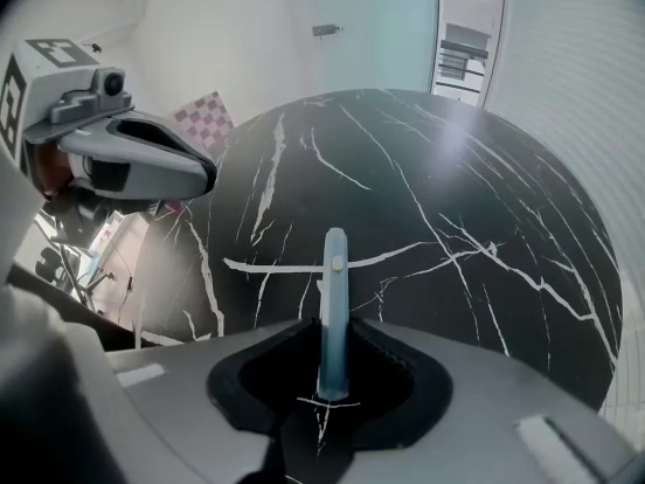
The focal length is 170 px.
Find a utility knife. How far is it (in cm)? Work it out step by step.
Location: (333, 313)
Opposite edges: (319, 313), (348, 313)
Size in pixels = 348 - 319 = 29 px
Real size ≈ 1.8 cm
Distance from the camera = focal length * real size / size in pixels = 170 * 1.8 / 29 = 10.6 cm
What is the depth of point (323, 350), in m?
0.091
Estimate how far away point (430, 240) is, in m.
0.142
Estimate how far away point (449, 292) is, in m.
0.115
